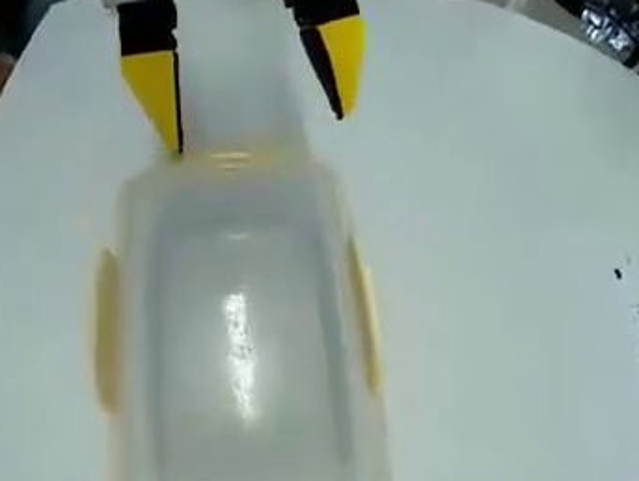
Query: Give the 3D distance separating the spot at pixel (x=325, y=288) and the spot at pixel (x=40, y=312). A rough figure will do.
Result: Best guess: 7 in.
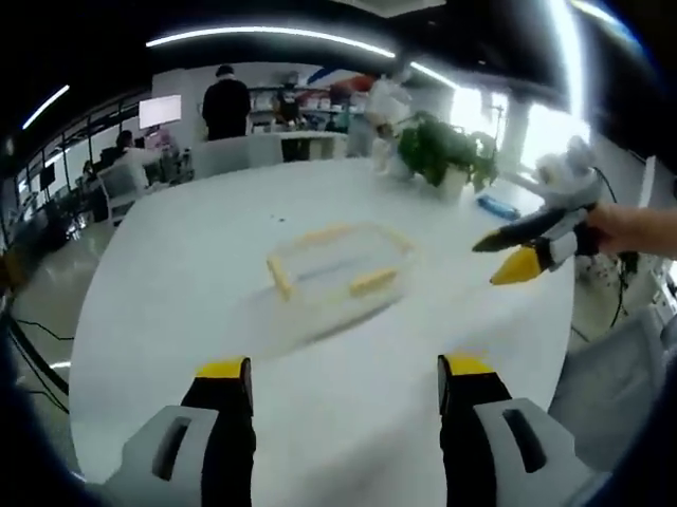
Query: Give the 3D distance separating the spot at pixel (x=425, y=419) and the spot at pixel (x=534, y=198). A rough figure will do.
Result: Best guess: 67 in.
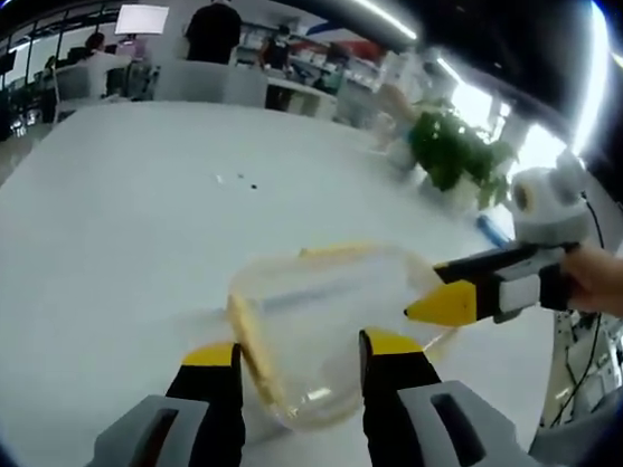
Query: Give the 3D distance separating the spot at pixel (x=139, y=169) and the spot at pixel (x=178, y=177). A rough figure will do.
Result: Best guess: 3 in.
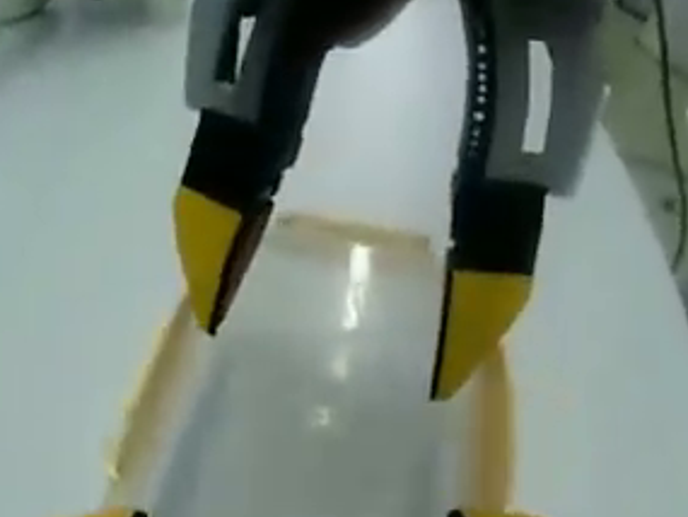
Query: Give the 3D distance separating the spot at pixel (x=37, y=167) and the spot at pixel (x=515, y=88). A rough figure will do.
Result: Best guess: 14 in.
